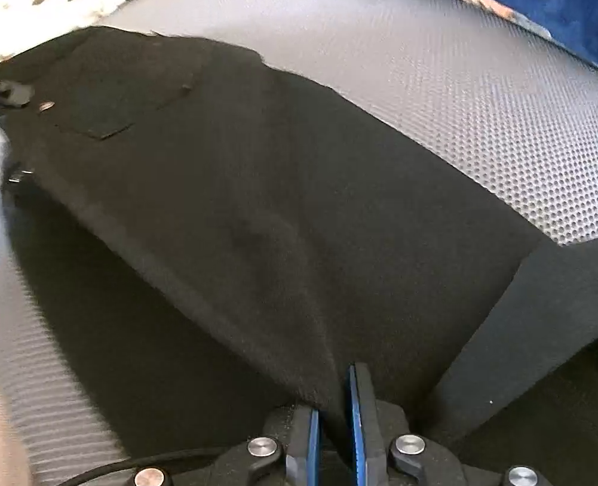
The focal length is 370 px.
### Need the camera-distance difference: pixel (115, 45) minus pixel (49, 104). Reply in plain English.
Roughly 3.8 centimeters.

### From where this photo was taken, how far away is pixel (416, 200)? Reply in plain English.
Depth: 17.0 centimeters.

### Between pixel (393, 45) and pixel (142, 184), what's the distance? Reply in plain English.
Around 23.9 centimeters, point to point.

